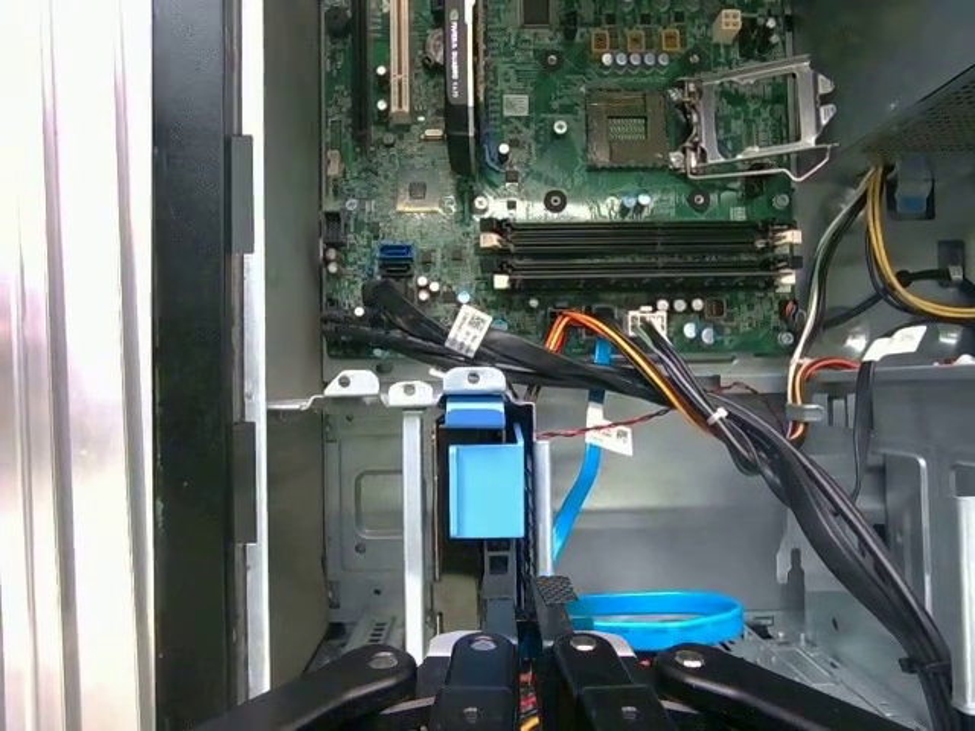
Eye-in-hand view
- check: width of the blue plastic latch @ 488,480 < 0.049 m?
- yes
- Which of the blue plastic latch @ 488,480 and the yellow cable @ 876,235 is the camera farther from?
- My answer is the yellow cable.
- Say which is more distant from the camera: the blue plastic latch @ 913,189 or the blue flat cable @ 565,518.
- The blue plastic latch.
